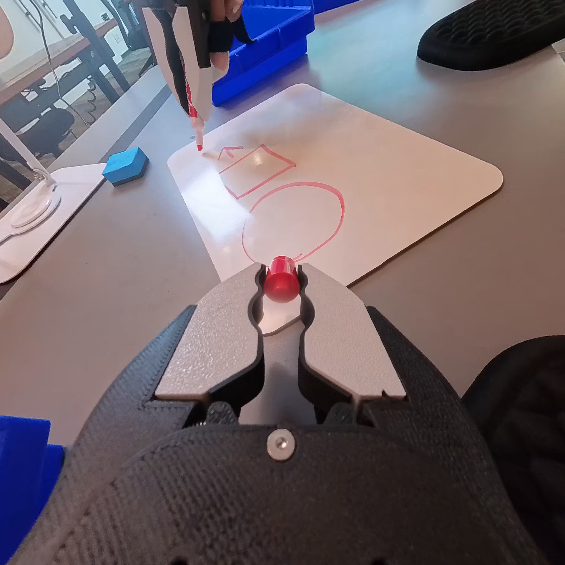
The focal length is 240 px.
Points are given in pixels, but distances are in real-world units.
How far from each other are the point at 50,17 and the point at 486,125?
611.1 centimetres

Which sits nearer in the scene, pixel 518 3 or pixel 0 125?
pixel 518 3

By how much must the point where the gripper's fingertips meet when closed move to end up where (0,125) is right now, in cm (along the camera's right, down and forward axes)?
(-37.4, -19.9, 17.0)

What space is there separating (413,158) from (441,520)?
248mm

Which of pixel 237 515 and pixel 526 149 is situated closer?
pixel 237 515

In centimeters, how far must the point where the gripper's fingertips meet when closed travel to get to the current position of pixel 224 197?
15.6

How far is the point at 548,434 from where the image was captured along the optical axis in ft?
0.310

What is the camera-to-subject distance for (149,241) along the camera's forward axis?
0.838 ft

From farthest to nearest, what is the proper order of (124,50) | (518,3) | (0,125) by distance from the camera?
(124,50), (0,125), (518,3)

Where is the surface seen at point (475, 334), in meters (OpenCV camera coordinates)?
(0.109, 0.029, 0.134)

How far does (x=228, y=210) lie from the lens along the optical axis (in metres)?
0.246

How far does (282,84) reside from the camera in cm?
36.9

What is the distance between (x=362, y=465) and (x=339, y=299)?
60mm

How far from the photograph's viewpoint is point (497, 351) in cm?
12.7

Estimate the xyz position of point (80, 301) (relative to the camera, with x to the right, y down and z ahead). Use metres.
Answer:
(-0.200, 0.019, 0.235)

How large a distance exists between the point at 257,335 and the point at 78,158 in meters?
0.572

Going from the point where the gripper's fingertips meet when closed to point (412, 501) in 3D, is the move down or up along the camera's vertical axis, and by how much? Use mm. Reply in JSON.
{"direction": "down", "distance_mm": 48}

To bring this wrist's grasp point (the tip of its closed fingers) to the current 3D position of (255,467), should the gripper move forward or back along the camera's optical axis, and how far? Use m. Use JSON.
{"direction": "back", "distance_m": 0.098}

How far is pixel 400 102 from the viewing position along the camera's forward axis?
263 mm

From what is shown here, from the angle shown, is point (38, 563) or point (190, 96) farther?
point (190, 96)

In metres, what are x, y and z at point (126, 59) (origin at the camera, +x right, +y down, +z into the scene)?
(-2.569, -3.676, 3.909)

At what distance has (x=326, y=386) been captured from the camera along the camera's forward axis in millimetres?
67

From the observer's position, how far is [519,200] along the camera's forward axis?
0.550 ft

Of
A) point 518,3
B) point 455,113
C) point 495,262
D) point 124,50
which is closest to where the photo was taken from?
point 495,262

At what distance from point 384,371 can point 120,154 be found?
434 mm

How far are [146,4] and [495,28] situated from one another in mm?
359

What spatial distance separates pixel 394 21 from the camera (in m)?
0.378
